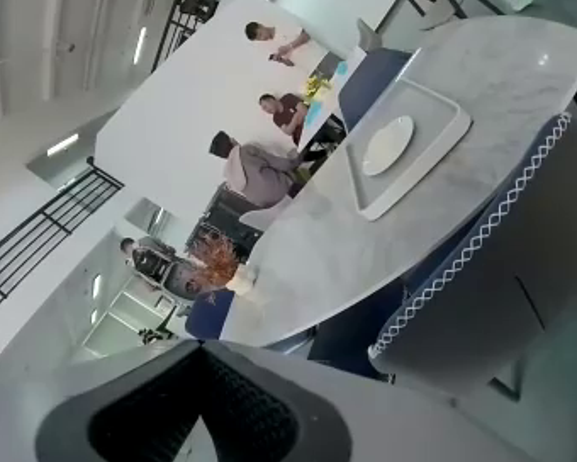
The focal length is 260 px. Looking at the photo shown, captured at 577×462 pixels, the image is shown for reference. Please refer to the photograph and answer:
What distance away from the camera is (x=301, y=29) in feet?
7.932

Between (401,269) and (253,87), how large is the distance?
3.126 meters

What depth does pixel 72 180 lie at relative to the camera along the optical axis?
3625mm

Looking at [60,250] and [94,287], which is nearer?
[60,250]

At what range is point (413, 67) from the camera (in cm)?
69.1

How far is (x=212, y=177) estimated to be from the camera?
3.717 meters

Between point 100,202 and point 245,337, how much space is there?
456.3 cm

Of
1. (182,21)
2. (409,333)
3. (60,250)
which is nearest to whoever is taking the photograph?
(409,333)

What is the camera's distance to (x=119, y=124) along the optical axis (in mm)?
3374

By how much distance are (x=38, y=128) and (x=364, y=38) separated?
6.008 metres

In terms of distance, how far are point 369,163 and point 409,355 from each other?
44.7cm

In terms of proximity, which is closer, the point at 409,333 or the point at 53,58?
the point at 409,333

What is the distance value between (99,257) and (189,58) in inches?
136.48

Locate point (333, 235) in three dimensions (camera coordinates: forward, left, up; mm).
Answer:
(619, -104, -10)

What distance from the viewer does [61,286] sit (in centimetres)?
272.5

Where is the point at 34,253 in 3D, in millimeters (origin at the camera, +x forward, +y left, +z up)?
(2608, 3723, -413)

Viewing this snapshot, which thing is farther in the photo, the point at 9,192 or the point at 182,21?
the point at 182,21

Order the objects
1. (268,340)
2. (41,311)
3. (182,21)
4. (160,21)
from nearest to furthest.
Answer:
(268,340) < (41,311) < (182,21) < (160,21)

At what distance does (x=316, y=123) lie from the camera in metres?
1.615

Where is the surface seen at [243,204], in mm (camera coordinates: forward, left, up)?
(3429, 592, 355)

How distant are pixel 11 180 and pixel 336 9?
22.149 feet

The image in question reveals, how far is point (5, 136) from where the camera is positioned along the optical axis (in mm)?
2853

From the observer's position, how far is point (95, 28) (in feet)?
12.055
